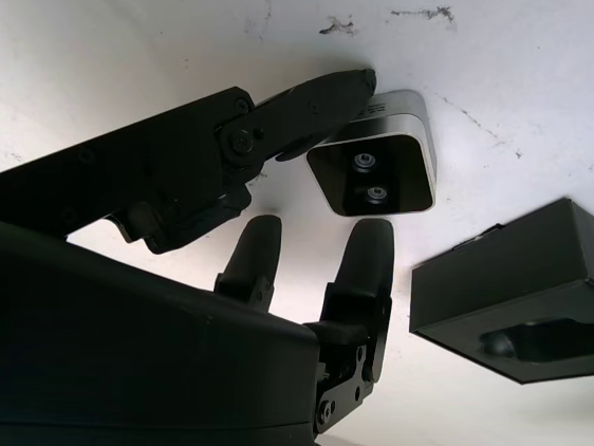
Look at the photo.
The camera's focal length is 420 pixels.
### Is pixel (210, 26) nearer than 8cm to the camera or not? Yes or no?
no

### Find the depth of pixel (383, 28). (Unit: centimetres) Digits only.
13

### Judging by depth only, is pixel (262, 186) nearer to the viewer than pixel (291, 128)? Yes or no?
no

### what depth is pixel (565, 386) at
(Unit: centimetres) Digits only.
33

